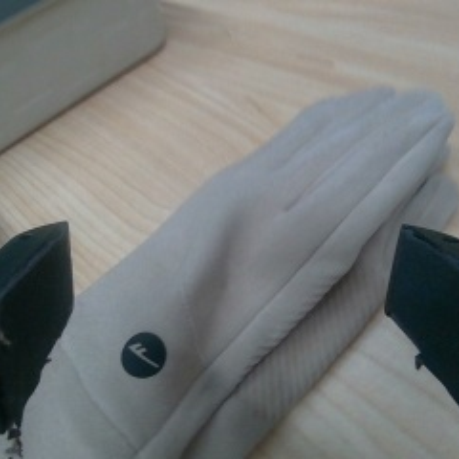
Say the round black logo is blown rightward. Does it drift toward the middle or the edge of the image?
=> The middle
Moving sideways, through which edge could the round black logo leave the frame after the shorter trip: left or right?
=> Left
With y growing downward, would a filter keeping objects whose y is greater than the y of the round black logo keep the beige glove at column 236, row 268?
=> No
If each object's y is its pixel distance from the top edge of the image, which is nearer zero, the round black logo or the beige glove?
=> The beige glove
